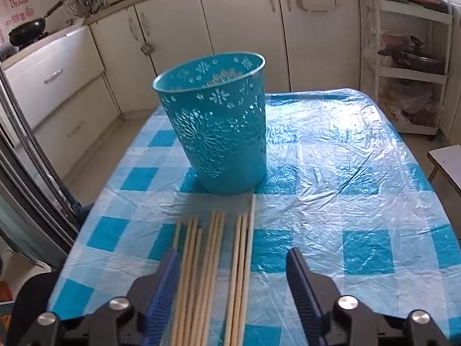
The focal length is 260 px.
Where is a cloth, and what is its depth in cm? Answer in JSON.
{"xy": [344, 194], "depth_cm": 30.1}
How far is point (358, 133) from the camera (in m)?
0.380
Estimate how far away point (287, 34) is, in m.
1.012
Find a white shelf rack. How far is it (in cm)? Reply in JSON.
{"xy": [374, 5], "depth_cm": 64.4}
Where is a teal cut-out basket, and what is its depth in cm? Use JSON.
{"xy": [213, 98], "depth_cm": 23.2}
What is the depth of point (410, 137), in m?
0.953
